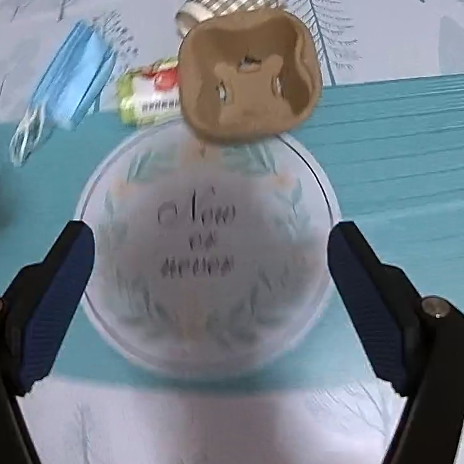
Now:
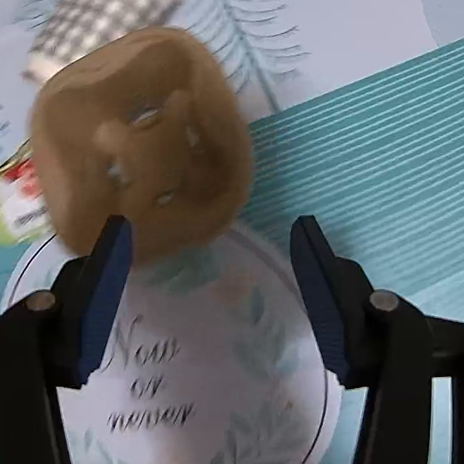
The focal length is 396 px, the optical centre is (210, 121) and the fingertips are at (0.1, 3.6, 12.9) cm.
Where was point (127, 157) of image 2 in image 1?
[231, 86]
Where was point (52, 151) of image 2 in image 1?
[193, 64]
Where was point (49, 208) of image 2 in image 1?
[180, 99]
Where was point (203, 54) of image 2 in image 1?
[307, 34]
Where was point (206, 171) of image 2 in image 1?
[281, 106]
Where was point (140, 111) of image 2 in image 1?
[246, 62]
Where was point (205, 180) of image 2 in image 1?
[280, 112]
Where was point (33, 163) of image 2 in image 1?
[173, 69]
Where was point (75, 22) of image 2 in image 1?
out of view
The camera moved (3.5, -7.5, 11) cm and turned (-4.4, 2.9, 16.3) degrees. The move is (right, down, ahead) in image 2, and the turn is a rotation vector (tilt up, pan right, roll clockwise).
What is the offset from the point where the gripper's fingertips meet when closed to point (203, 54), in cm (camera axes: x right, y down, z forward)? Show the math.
In image 1: (307, 34)
Lens distortion: too large to triangulate
Depth: about 18.3 cm
Right of the camera = (x - centre x) * depth / focal length = (203 - 210) * 18.3 / 396 = -0.3 cm
Down from the camera = (y - centre y) * depth / focal length = (54 - 121) * 18.3 / 396 = -3.1 cm
From the fingertips = (right, down, depth) - fingertips = (-0.3, -3.1, 18.3) - (0.1, 3.6, 12.9) = (-0.4, -6.7, 5.4) cm
Between the fingers? no
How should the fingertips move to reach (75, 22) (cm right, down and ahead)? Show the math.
In image 1: out of view, so can't triangulate
Depth: about 20.0 cm
Right of the camera: about -7.3 cm
Down from the camera: about -5.3 cm
From the fingertips = (right, down, depth) - fingertips = (-7.3, -5.3, 20.0) - (0.1, 3.6, 12.9) = (-7.4, -8.9, 7.1) cm
Between the fingers? no
